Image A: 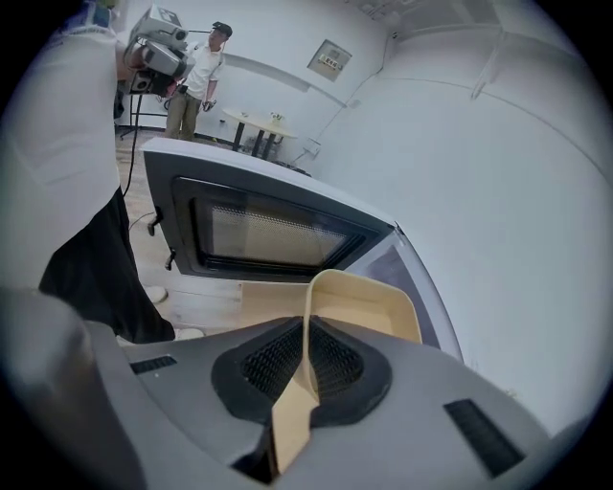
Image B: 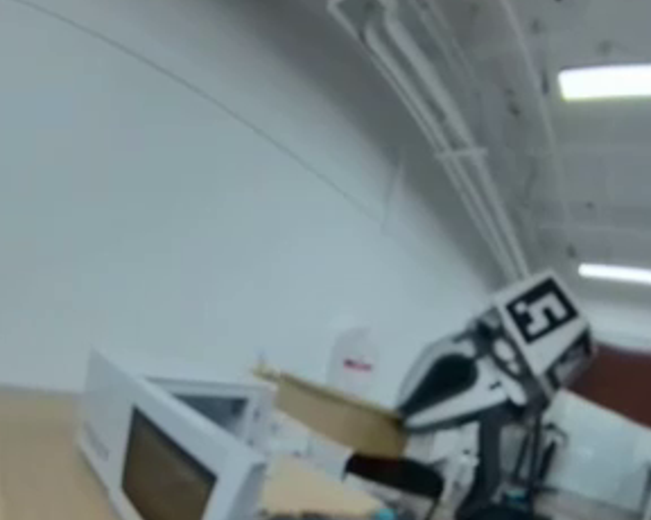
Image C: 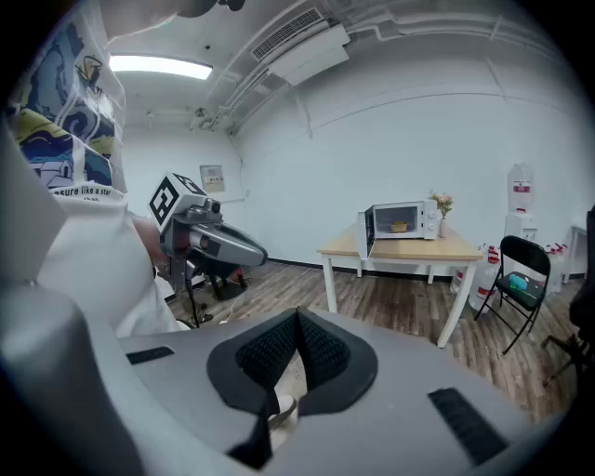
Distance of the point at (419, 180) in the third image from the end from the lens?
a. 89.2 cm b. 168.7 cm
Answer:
a
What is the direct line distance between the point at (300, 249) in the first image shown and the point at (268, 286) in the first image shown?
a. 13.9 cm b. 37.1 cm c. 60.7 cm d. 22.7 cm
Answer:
a
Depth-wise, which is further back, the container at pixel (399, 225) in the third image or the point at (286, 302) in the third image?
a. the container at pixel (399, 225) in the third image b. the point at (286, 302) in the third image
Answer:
b
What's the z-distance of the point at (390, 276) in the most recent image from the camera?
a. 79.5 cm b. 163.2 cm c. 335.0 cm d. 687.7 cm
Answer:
b
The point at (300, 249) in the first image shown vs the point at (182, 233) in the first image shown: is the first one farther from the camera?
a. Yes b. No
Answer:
a
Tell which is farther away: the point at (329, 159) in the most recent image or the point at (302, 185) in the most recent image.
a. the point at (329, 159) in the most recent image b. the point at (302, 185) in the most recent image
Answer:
b
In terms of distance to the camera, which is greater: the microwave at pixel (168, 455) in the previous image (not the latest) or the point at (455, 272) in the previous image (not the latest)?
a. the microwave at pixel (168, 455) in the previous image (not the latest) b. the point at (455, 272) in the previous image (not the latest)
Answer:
b
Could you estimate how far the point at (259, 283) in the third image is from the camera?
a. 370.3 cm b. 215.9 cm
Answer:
b
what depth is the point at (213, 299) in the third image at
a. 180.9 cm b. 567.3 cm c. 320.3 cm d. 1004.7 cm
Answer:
a
